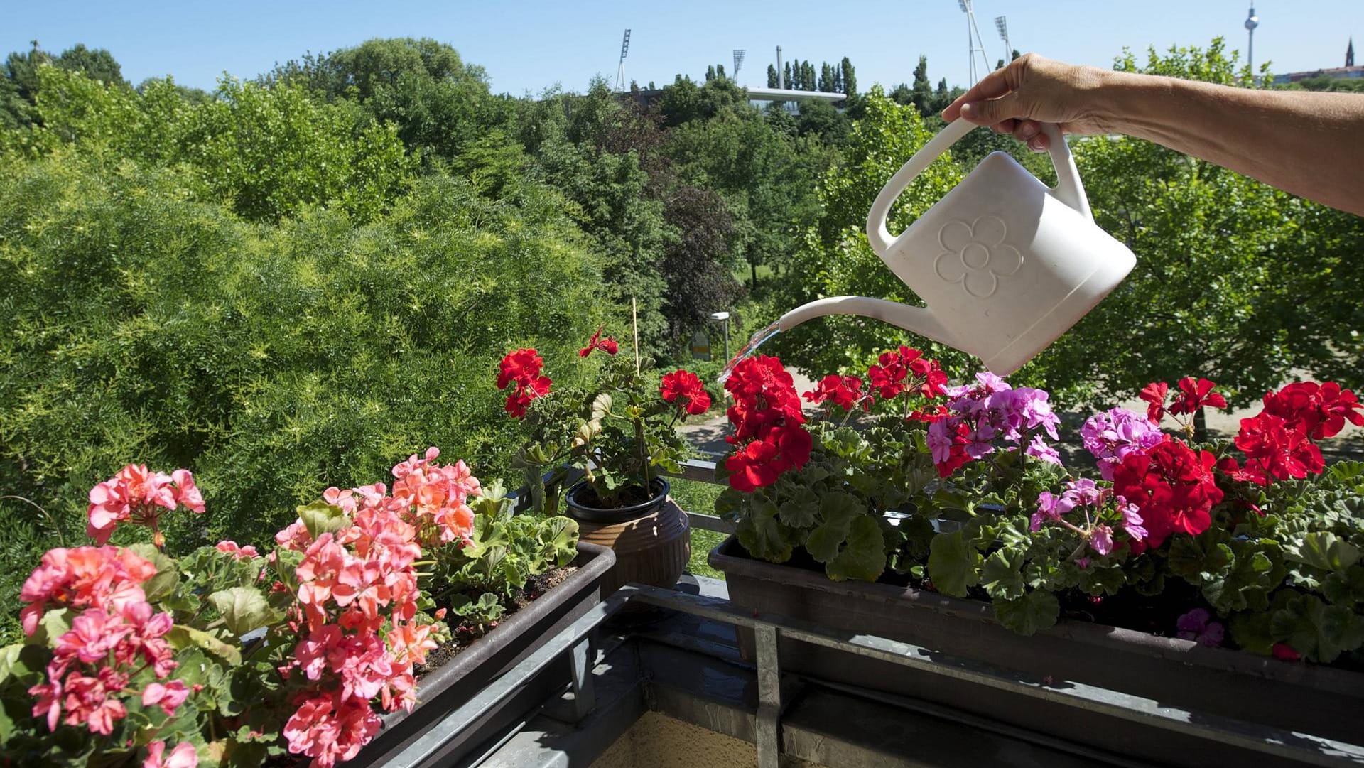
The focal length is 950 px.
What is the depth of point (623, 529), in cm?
128.3
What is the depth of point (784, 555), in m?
1.107
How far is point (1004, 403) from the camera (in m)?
1.089
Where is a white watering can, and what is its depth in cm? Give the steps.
Position in the image: (990, 256)
Edges: (778, 322), (1122, 243)
Span in pixels = sqrt((1122 - 778)^2 + (322 - 243)^2) = 353 px
True span ≈ 34.0 cm
Distance from the camera = focal length * true span / span in pixels = 950 * 34.0 / 353 = 91.5 cm
